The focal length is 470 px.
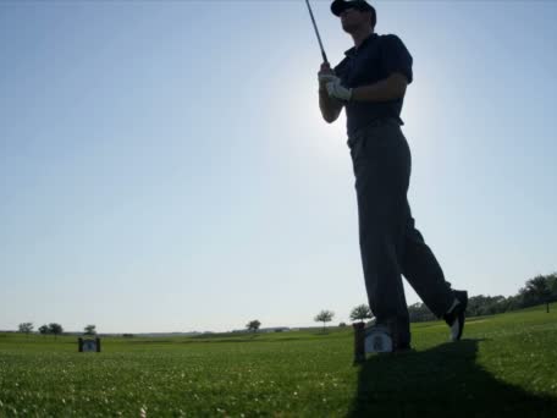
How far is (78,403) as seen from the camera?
2.86 metres

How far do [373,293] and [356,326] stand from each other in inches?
25.9

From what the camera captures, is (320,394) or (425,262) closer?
(320,394)

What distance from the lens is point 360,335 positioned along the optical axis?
4.77m

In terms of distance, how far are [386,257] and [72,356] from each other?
20.4 ft

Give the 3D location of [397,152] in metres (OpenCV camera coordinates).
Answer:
(1.38, -0.66, 5.51)

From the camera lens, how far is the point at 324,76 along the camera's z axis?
19.4ft

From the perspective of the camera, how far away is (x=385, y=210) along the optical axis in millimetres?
5333

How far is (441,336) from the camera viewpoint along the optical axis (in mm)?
10119

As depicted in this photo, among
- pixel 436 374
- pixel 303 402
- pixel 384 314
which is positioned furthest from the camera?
pixel 384 314

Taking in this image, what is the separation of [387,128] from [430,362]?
278 centimetres

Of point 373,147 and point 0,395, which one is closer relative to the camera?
point 0,395

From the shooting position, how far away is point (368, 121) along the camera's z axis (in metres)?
5.71

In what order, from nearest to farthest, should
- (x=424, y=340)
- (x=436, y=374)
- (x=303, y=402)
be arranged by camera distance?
(x=303, y=402), (x=436, y=374), (x=424, y=340)

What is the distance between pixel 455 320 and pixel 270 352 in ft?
12.6

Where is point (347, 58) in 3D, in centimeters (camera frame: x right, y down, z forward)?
(95, -209, 651)

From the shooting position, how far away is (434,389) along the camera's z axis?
2869 millimetres

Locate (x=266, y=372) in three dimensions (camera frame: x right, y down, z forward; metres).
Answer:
(-0.11, 1.47, 4.19)

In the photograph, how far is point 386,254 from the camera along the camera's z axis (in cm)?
523

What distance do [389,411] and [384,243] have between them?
2904 mm

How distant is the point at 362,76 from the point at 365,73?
6cm

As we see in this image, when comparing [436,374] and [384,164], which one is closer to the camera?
[436,374]

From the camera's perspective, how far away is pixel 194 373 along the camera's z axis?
168 inches
